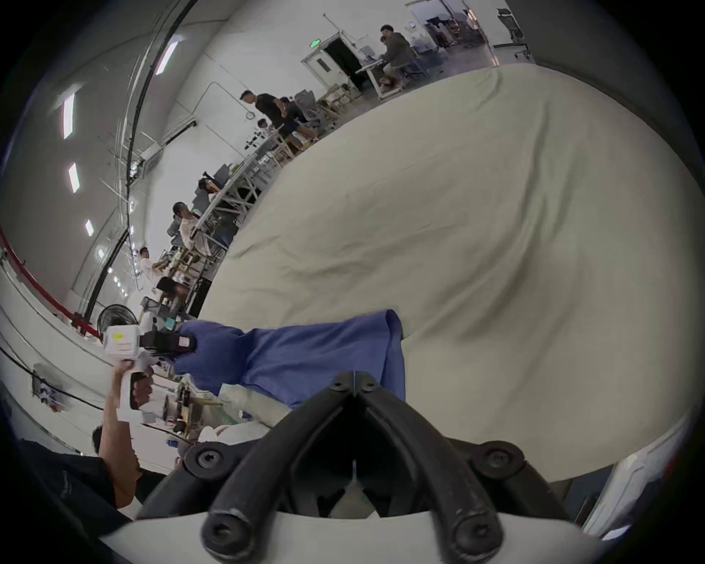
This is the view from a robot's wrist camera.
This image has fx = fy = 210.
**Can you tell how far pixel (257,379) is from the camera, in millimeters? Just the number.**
327

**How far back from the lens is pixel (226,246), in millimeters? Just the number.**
2334

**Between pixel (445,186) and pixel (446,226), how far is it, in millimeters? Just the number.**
100

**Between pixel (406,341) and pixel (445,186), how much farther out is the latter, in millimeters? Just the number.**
81

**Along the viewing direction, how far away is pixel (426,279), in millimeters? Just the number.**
272

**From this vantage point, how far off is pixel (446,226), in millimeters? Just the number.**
290

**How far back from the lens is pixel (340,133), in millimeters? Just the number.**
969

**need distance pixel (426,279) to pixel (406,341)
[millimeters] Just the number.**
88

